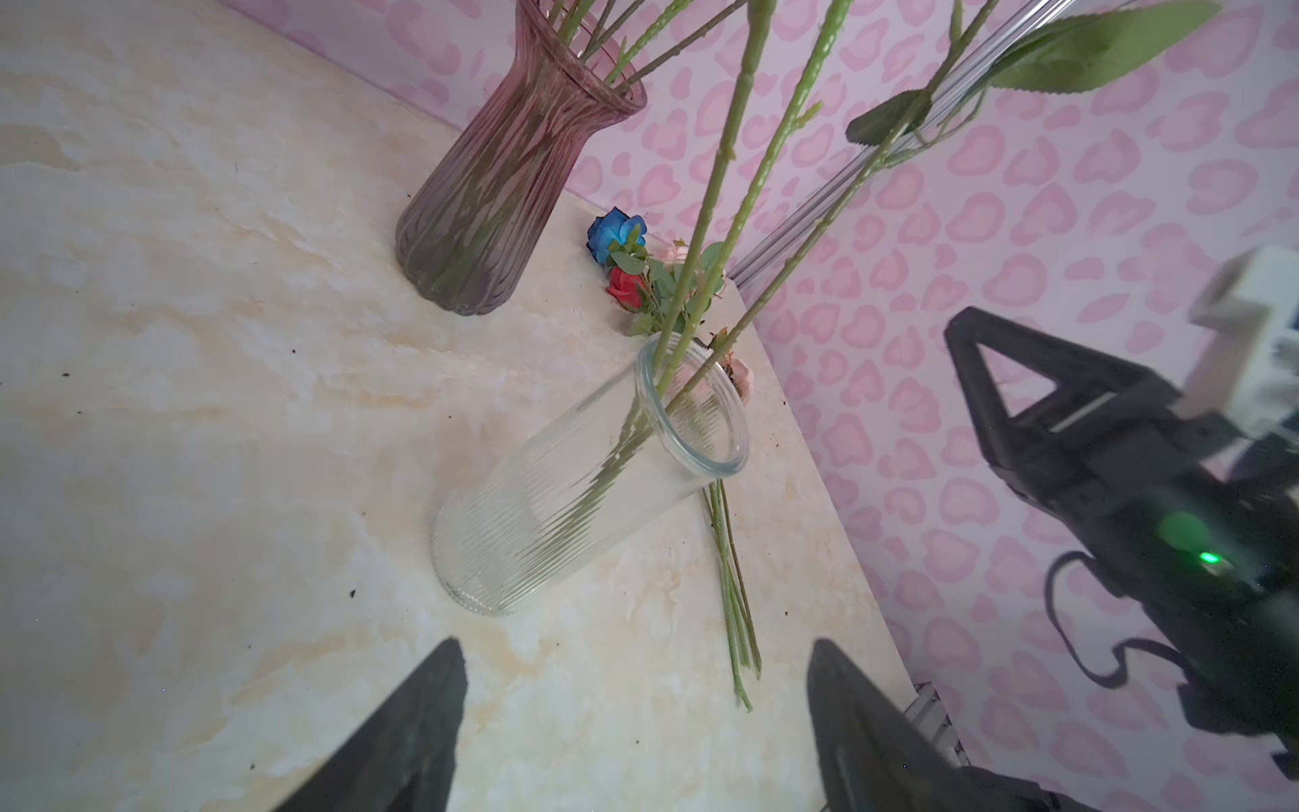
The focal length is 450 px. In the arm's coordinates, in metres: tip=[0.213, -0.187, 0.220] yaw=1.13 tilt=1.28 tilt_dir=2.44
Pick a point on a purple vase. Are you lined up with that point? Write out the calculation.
Purple vase: pixel (471, 224)
Where the gripper would land if it went straight down: (331, 761)
Offset right in the image ≈ -0.042 m, ignoring height (the point only appears right of the landing spot because of the viewpoint)
Offset up in the image ≈ 0.294 m
Image right, in the arm's axes = (cos(yaw), sin(yaw)) = (cos(1.13), sin(1.13)) = (0.427, 0.904)
Image up, in the arm's axes = (-sin(yaw), cos(yaw)) = (-0.904, 0.427)
Move = offset right * image right + offset up * image up = -0.042 * (0.427, 0.904) + 0.294 * (-0.904, 0.427) = (-0.284, 0.088) m
Goal = tip + move = (0.213, -0.187) + (-0.284, 0.088) = (-0.071, -0.099) m
Length of the move = sqrt((-0.284)^2 + 0.088^2) = 0.297 m
Lined up (within 0.02 m)? 0.297 >= 0.02, so no
